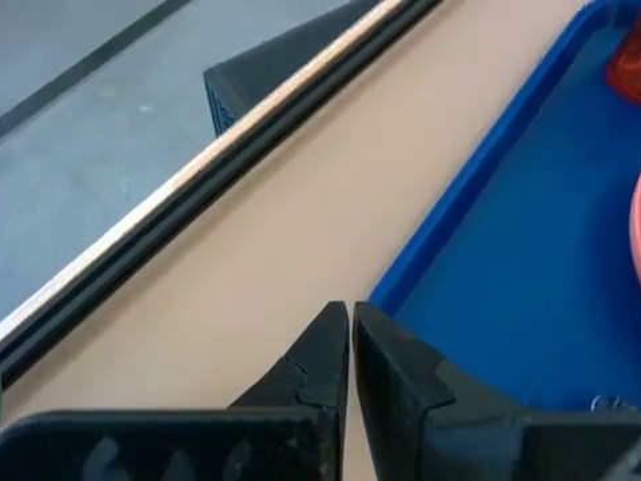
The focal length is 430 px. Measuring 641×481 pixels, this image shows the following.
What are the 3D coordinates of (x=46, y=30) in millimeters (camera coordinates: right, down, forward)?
(-1169, -895, 1807)

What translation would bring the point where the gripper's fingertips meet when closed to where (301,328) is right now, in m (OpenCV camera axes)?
(-0.024, 0.050, 0.237)

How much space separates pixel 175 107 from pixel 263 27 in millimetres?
523

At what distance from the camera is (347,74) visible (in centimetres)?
43.7

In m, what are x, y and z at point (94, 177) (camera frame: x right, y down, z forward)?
(-0.808, -0.226, 1.519)

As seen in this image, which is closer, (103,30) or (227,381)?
(227,381)

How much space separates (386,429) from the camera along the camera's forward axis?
2.92 inches

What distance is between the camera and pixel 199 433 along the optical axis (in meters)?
0.035

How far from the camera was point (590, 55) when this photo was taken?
443 mm

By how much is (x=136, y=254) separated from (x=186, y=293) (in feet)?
0.169

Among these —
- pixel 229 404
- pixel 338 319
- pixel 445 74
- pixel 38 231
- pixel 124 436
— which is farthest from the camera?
pixel 38 231

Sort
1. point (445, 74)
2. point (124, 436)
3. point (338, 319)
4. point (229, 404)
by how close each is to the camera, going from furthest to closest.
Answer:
point (445, 74) → point (229, 404) → point (338, 319) → point (124, 436)

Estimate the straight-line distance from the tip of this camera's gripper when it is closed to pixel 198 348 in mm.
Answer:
259

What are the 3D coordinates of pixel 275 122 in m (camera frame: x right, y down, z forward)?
(-0.042, -0.110, 0.404)

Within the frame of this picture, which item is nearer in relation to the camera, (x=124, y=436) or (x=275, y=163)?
(x=124, y=436)

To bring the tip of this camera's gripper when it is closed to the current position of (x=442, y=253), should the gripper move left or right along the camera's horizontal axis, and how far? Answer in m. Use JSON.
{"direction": "right", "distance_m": 0.092}

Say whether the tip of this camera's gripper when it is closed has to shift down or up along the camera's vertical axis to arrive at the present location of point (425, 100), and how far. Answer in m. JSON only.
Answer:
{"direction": "up", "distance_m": 0.161}

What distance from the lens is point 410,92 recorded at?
445 millimetres

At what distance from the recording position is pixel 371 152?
41.3 cm

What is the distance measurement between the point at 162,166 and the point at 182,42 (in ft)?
1.978

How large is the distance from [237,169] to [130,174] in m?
1.302

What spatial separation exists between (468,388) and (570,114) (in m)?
0.434

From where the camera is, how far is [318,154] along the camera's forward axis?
1.337ft

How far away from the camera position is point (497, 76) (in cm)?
45.6

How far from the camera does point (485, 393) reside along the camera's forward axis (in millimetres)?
63

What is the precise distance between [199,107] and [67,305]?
1.443 meters

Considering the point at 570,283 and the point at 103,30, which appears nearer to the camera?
the point at 570,283
